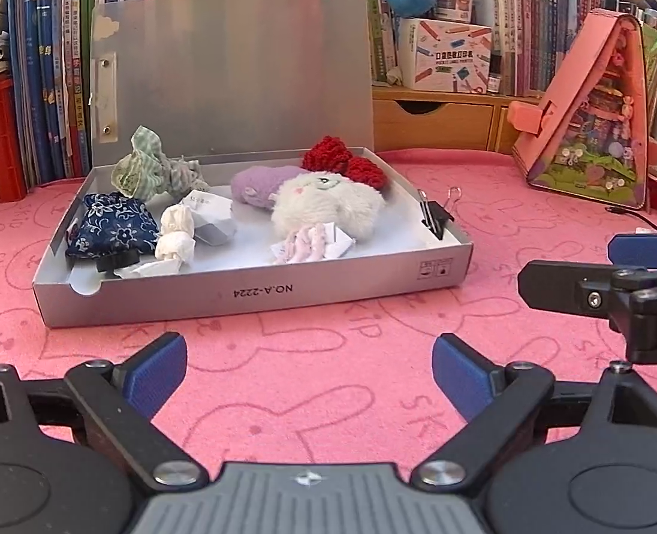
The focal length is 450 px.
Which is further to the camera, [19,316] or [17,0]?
[17,0]

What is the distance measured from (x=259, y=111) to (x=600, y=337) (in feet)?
1.302

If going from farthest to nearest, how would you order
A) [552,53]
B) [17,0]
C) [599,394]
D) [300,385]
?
[552,53]
[17,0]
[300,385]
[599,394]

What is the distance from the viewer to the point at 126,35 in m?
0.398

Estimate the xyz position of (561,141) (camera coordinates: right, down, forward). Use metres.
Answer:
(0.288, -0.149, 0.483)

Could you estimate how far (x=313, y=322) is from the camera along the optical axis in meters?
0.280

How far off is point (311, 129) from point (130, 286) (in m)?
0.303

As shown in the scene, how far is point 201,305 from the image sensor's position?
0.879 ft

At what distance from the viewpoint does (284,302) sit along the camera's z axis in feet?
0.929

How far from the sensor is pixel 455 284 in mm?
321

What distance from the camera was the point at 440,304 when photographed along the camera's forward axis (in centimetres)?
30.6

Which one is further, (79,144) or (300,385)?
(79,144)

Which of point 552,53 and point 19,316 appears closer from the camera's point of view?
point 19,316

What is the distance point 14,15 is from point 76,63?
3.76 inches

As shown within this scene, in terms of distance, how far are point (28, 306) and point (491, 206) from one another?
1.455 ft

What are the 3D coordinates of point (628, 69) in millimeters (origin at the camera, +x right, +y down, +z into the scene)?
(366, -228, 413)

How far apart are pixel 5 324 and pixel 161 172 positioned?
7.51 inches

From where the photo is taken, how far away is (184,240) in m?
0.303

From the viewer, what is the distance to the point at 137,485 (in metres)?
0.061

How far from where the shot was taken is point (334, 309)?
11.55 inches

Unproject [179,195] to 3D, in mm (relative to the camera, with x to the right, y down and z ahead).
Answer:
(-137, -65, 394)

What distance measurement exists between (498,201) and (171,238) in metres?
0.350

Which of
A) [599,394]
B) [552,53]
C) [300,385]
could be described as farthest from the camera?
[552,53]
